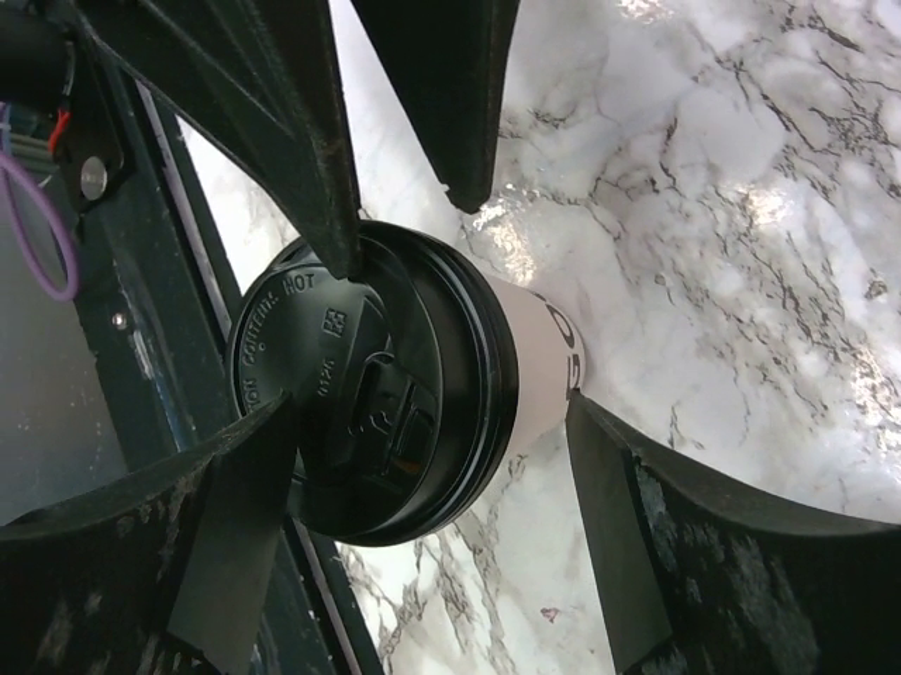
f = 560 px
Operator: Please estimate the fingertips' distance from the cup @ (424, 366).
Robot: 26 millimetres
